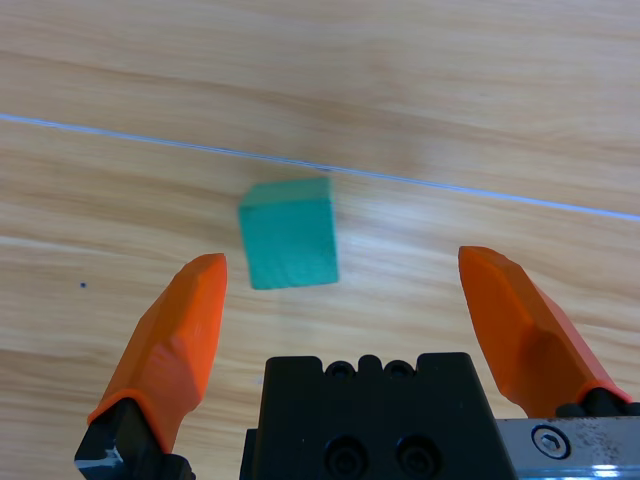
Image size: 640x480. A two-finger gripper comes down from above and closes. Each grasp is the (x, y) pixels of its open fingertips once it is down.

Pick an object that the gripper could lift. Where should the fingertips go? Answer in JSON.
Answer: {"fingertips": [[234, 230], [358, 218]]}

